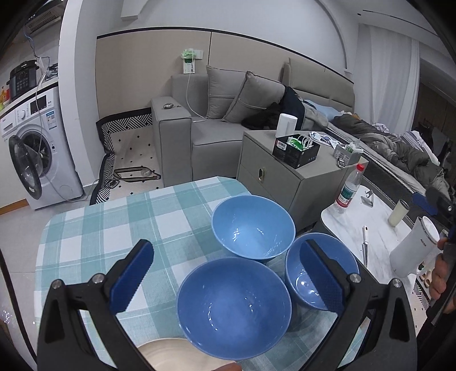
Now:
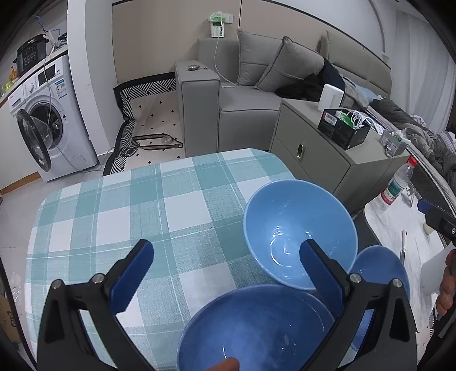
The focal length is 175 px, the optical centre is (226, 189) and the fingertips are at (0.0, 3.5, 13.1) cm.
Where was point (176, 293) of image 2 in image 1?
[170, 280]
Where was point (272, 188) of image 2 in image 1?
[231, 202]
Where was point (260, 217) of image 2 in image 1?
[224, 222]
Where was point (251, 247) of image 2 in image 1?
[222, 242]
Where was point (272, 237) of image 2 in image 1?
[234, 236]
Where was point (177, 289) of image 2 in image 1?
[171, 277]
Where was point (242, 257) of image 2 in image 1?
[215, 252]
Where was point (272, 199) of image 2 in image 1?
[231, 210]
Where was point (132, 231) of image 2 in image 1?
[133, 240]
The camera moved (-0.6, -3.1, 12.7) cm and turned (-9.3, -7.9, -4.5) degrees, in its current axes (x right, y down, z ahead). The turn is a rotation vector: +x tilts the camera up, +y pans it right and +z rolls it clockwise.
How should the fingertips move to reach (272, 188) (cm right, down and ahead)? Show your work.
In image 1: (231, 202)
Lens distortion: too large to triangulate
Estimated depth ≈ 25.1 cm
Right of the camera = (x − centre x) × depth ÷ focal length = (272 − 226) × 25.1 ÷ 175 = 6.6 cm
Down from the camera = (y − centre y) × depth ÷ focal length = (188 − 189) × 25.1 ÷ 175 = -0.1 cm
Offset = (right, down, depth) − fingertips = (6.6, -0.1, 25.1) − (0.0, 3.5, 13.1) = (6.6, -3.6, 12.0) cm
Between the fingers? no
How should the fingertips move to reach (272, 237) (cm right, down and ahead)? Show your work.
In image 1: (234, 236)
Lens distortion: small
Without the rotation = (234, 236) rotated by (9.3, 7.9, 4.5) degrees = (255, 208)
Disparity in y = 208 − 237 = -29 px
Pixels from centre = 208 − 189 = 19 px
Depth = (focal length × move down − pixels from centre × move ahead) ÷ disparity = (175 × (-3.1) − 19 × 12.7) ÷ (-29) = (-542.5 − 241.3) ÷ (-29) = -783.8 ÷ (-29) = 27.0 cm
Right of the camera ≈ 7.4 cm
Down from the camera ≈ 7.7 cm
Offset = (right, down, depth) − fingertips = (7.4, 7.7, 27.0) − (0.0, 3.5, 13.1) = (7.4, 4.2, 13.9) cm
Between the fingers? no
